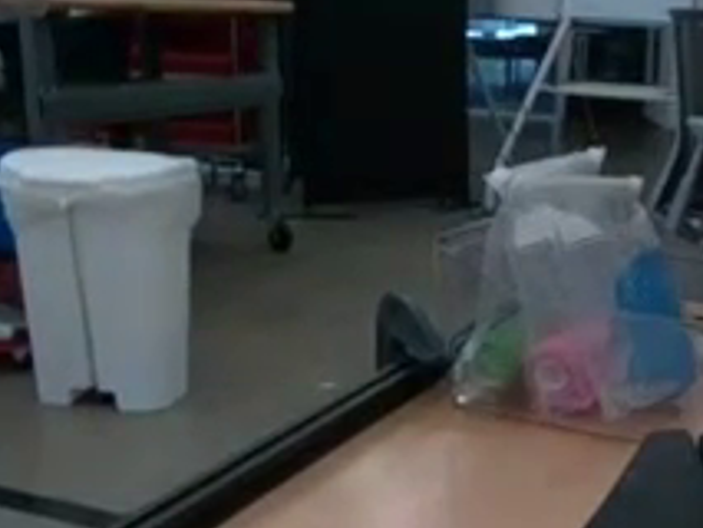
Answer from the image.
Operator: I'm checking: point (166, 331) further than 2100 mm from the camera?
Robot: Yep.
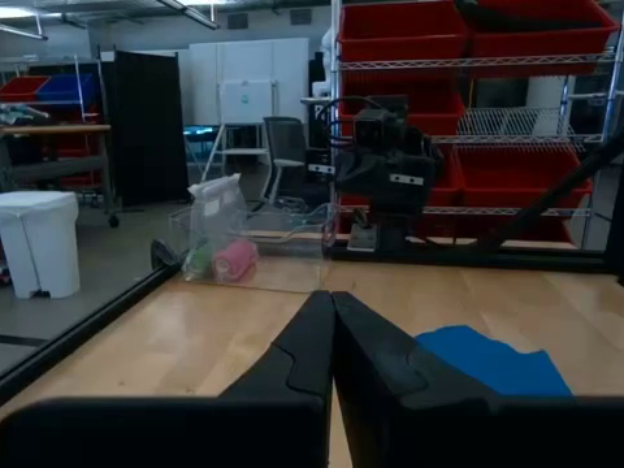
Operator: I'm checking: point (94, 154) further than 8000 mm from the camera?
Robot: Nope.
